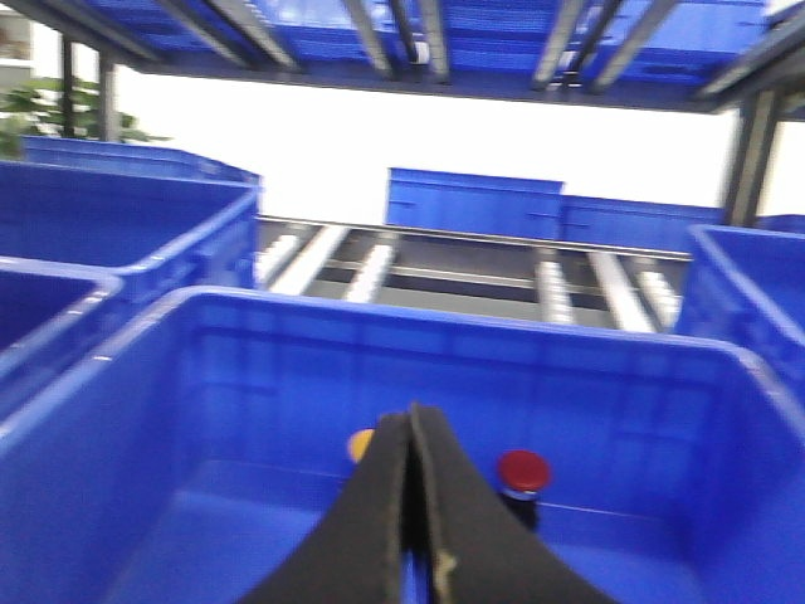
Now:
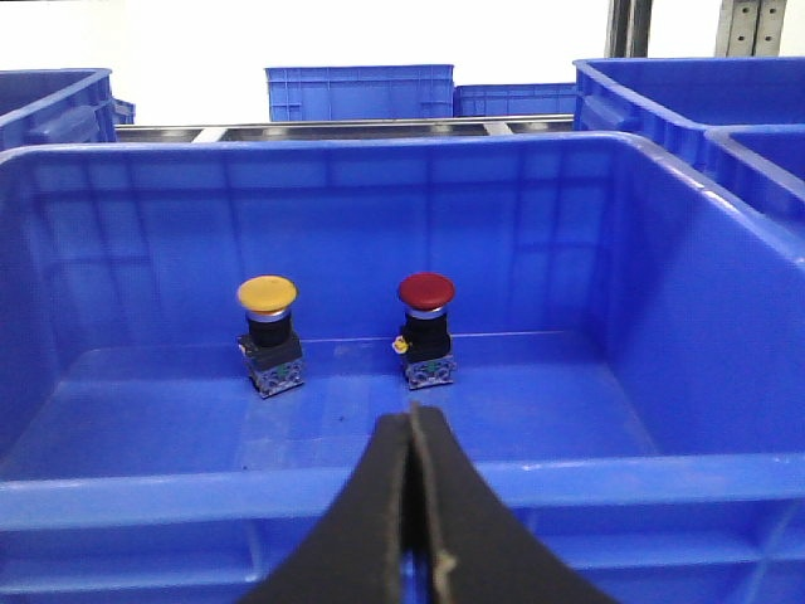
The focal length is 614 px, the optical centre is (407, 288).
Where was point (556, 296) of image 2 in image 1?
[650, 484]
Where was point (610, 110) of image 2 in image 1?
[724, 293]
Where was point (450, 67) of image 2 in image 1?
[562, 183]
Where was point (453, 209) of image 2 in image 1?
[558, 390]
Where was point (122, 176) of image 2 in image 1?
[271, 321]
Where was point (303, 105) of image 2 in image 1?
[418, 203]
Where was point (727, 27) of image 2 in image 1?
out of view
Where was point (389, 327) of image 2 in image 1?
hidden
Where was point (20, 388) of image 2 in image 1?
[155, 498]
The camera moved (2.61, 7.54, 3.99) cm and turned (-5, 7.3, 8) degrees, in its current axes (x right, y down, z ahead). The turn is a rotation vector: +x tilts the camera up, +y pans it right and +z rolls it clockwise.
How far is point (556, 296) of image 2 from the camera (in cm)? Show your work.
Same point in image 1: (650, 484)
Lens distortion: small
Without the rotation = (650, 484) rotated by (5, -7.3, -8) degrees = (579, 392)
Parallax in y = 392 − 296 = 96 px
Pixels from centre = 392 − 288 = 104 px
Depth = (focal length × move down − pixels from centre × move ahead) ÷ parallax = (614 × 7.54 − 104 × 3.99) ÷ 96 = (4629.56 − 414.96) ÷ 96 = 4214.6 ÷ 96 = 43.9 cm
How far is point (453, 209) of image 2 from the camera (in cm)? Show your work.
Same point in image 1: (558, 390)
Lens distortion: small
Without the rotation = (558, 390) rotated by (5, -7.3, -8) degrees = (485, 318)
Parallax in y = 318 − 209 = 109 px
Pixels from centre = 318 − 288 = 30 px
Depth = (focal length × move down − pixels from centre × move ahead) ÷ parallax = (614 × 7.54 − 30 × 3.99) ÷ 109 = (4629.56 − 119.7) ÷ 109 = 4509.86 ÷ 109 = 41.4 cm
